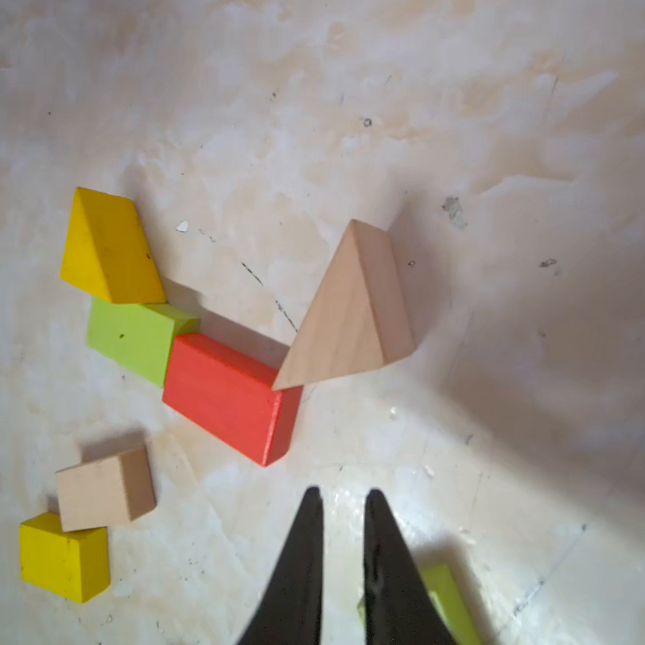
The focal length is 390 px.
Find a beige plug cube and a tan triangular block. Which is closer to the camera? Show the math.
Beige plug cube: pixel (106, 490), depth ≈ 18.9 cm
Tan triangular block: pixel (354, 330), depth ≈ 11.8 cm
Depths: 11.8 < 18.9
Answer: tan triangular block
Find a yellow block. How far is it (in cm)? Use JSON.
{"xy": [63, 560], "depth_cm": 20.4}
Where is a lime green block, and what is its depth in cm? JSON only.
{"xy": [132, 330], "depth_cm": 18.0}
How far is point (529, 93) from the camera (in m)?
0.118
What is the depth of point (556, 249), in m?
0.114
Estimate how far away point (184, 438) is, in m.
0.185
